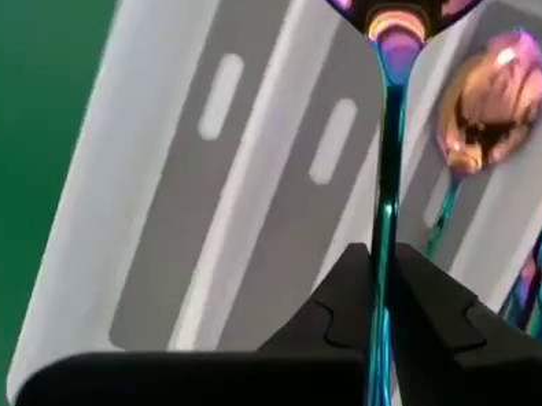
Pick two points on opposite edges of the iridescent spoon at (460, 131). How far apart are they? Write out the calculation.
Actual span ~ 3.2 cm
Endpoints: (439, 114), (498, 161)
Apparent span = sqrt((498 - 439)**2 + (161 - 114)**2) = 75 px
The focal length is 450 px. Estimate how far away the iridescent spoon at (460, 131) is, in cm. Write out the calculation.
Distance = focal length * actual span / apparent span = 450 * 3.2 / 75 = 19.2 cm
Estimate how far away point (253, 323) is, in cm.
22.2
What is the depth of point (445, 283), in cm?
8.1
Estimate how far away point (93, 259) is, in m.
0.20
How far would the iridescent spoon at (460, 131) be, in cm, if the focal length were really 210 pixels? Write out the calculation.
Distance = focal length * actual span / apparent span = 210 * 3.2 / 75 = 9.0 cm
